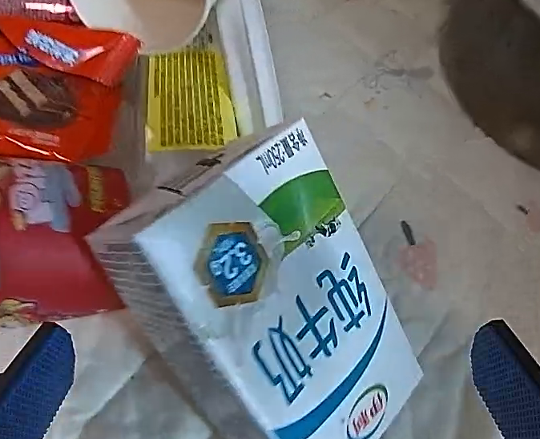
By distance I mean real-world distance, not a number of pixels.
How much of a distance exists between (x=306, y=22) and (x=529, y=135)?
6.94 inches

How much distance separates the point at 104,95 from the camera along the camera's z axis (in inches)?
7.92

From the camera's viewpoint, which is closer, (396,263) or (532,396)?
(532,396)

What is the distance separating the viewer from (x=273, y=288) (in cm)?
13.0

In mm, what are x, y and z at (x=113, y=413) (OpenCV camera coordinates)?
(-60, 76, 175)

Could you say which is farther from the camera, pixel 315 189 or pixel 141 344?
pixel 141 344

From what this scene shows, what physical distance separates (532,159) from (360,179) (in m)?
0.13

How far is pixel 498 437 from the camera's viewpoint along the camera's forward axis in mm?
187

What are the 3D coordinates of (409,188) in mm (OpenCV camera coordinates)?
(77, -16, 265)

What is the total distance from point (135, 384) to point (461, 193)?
20.1 cm

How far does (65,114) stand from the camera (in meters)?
0.18

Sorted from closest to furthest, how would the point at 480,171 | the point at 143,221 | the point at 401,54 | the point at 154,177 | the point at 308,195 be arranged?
the point at 143,221, the point at 308,195, the point at 154,177, the point at 480,171, the point at 401,54

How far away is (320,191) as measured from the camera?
0.14 m

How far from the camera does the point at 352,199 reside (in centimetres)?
25.4

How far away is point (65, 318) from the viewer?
6.79 inches

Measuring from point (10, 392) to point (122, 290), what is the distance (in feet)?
0.19

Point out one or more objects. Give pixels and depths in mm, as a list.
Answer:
- boxy white milk carton [271, 308]: 130 mm
- steel pot [527, 76]: 255 mm

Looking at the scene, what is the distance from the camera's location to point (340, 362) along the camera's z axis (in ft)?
0.48
